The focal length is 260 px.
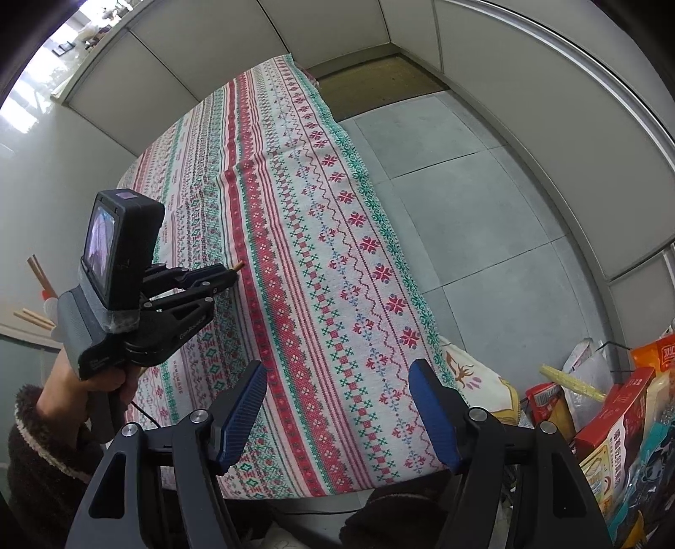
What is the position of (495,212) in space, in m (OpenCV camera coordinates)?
(0.362, -0.197, 0.504)

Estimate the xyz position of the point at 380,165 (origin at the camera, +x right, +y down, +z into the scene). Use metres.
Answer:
(0.109, -0.348, 0.623)

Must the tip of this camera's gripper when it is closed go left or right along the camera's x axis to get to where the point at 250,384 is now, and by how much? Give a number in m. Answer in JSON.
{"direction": "left", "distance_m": 0.037}

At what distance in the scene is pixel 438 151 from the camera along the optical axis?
1.911 feet

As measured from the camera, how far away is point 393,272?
0.219 metres

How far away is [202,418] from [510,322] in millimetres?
550

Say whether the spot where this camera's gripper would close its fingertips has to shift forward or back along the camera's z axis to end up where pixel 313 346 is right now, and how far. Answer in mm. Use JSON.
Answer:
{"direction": "forward", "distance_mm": 92}

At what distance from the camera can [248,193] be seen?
288 mm

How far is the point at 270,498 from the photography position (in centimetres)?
19.9

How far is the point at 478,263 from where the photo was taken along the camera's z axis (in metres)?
0.496

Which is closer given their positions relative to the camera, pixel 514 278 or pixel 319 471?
pixel 319 471

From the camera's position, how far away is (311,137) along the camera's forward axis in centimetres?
27.6

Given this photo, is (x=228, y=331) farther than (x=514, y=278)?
No

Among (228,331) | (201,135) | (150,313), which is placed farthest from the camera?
(201,135)

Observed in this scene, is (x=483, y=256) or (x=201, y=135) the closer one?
(x=201, y=135)

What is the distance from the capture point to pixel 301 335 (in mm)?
227

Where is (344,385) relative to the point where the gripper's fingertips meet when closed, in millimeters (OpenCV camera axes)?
(3, 36, 76)

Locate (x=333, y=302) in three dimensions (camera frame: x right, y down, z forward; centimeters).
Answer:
(-0.5, 0.5, 22.4)

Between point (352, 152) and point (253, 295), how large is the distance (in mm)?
185

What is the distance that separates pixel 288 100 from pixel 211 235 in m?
0.256

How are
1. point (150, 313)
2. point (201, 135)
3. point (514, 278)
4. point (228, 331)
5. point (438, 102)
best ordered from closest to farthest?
point (150, 313)
point (228, 331)
point (201, 135)
point (514, 278)
point (438, 102)

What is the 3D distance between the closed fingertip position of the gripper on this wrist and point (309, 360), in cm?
9.6

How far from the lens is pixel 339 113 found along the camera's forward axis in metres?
0.723

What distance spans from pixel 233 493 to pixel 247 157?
0.420 m

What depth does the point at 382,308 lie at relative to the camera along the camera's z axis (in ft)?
0.685

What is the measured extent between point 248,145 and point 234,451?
1.271 feet

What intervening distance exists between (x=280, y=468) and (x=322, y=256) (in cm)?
20.5
